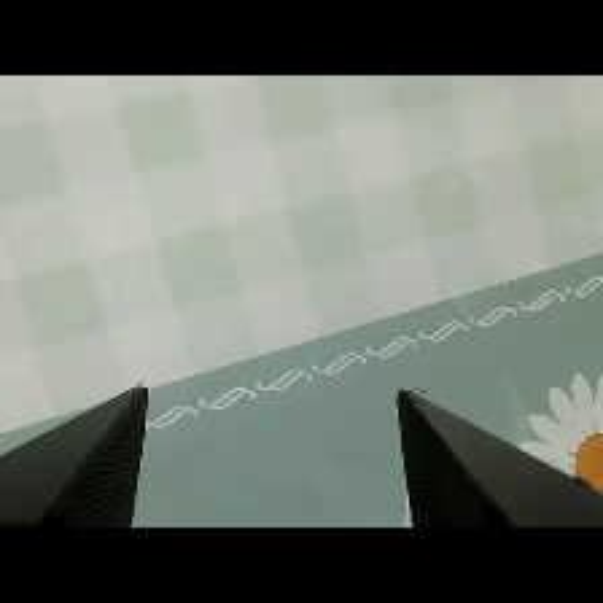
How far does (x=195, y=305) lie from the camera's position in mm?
365

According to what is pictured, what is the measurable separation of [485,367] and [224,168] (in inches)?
7.90

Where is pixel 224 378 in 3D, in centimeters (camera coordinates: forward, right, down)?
(36.9, -3.2, 3.8)

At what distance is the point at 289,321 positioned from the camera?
0.376 meters

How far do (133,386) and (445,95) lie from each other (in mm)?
254

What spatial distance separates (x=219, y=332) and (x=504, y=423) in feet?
0.620

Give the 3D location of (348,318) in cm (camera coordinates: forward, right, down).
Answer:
(38.4, 4.0, 0.4)

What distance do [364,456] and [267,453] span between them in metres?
0.059

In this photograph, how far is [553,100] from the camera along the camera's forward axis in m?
0.410

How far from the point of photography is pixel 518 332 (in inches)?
16.05

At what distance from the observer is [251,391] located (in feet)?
1.222

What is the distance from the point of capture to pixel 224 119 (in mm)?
366

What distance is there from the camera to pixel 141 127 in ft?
1.169

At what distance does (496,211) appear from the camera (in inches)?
15.87

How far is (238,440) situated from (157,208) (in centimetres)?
13.9

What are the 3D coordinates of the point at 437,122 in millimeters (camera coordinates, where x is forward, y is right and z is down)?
(393, 95, -115)

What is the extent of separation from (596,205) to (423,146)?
0.408 feet

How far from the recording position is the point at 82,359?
352 mm
